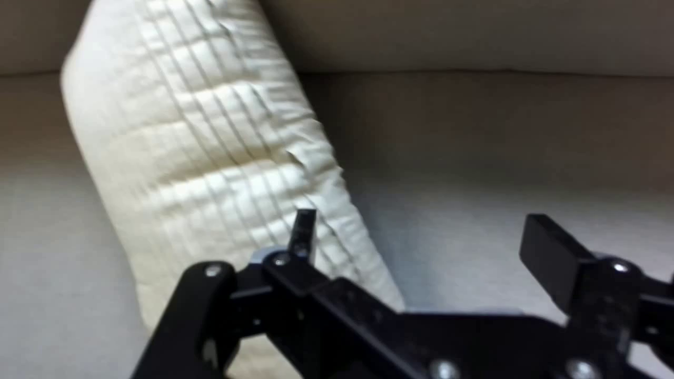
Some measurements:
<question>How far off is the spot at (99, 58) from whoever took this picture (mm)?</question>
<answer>304</answer>
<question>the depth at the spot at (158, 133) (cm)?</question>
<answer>29.0</answer>
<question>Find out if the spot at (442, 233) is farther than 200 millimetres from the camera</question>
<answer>Yep</answer>
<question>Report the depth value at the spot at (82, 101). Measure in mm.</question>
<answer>311</answer>
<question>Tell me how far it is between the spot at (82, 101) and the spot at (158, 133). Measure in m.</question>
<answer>0.080</answer>
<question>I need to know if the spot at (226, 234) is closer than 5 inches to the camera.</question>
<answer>Nope</answer>
